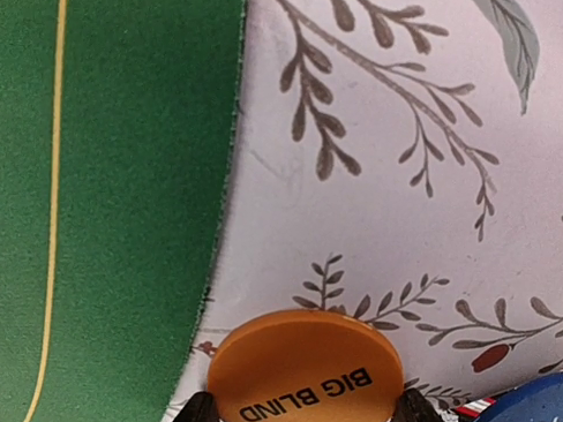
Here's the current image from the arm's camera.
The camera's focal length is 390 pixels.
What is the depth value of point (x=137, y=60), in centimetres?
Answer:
6.4 centimetres
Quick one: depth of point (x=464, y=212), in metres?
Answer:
0.074 metres
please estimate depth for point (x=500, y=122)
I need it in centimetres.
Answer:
6.7 centimetres
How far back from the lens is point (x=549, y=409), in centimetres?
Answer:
7.6 centimetres
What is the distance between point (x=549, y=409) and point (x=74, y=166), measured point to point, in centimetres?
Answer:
12.6 centimetres
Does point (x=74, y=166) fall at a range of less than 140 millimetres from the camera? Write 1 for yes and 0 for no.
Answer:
1
